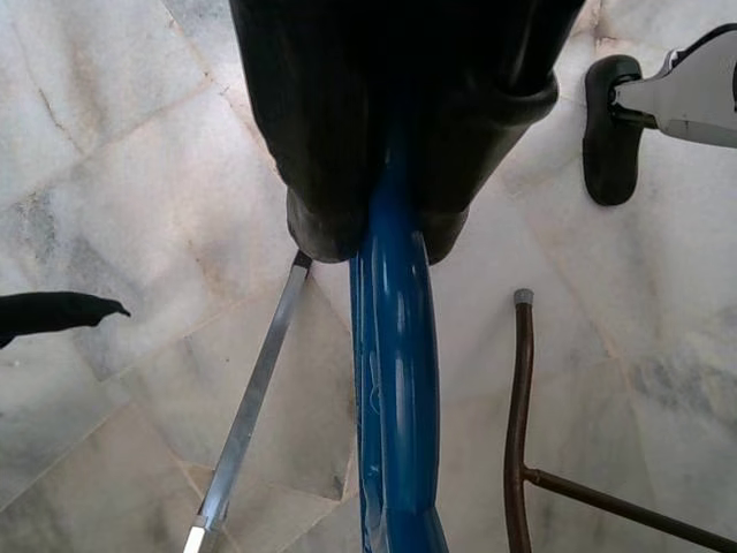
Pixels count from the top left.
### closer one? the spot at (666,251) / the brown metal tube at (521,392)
brown metal tube at (521,392)

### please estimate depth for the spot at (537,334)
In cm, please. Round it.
63

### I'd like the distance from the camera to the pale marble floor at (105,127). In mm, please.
599

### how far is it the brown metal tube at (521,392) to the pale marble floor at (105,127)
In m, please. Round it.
0.62

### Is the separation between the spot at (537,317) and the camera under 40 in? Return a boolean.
True

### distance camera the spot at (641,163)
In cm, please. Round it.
61

